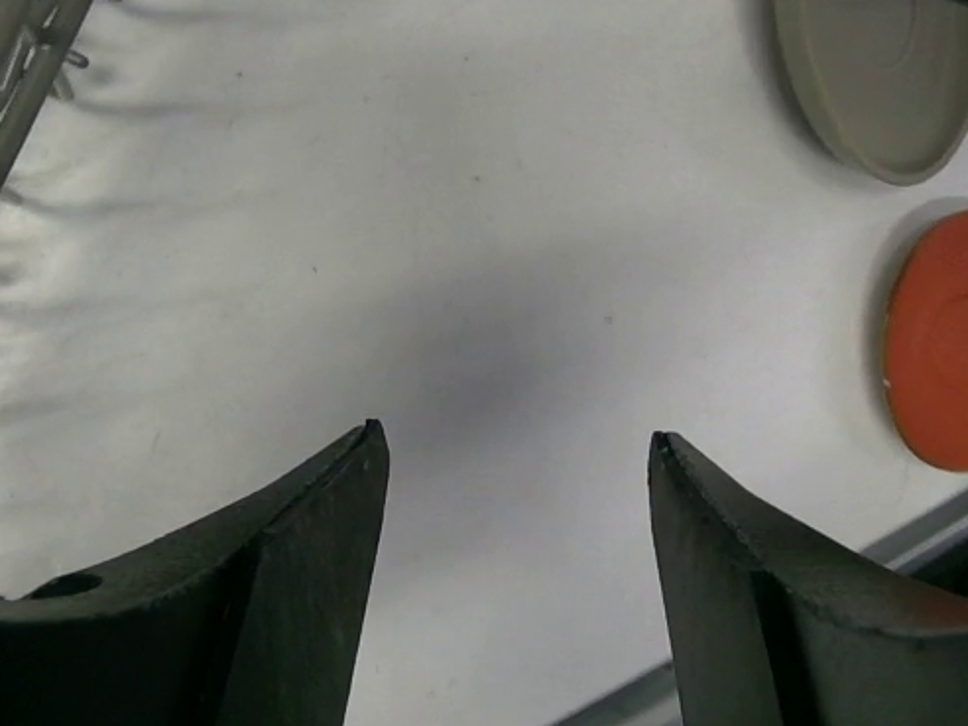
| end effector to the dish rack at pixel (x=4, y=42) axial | 28 mm |
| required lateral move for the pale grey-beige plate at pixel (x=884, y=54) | right |
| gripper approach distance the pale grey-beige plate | 209 mm |
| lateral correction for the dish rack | left |
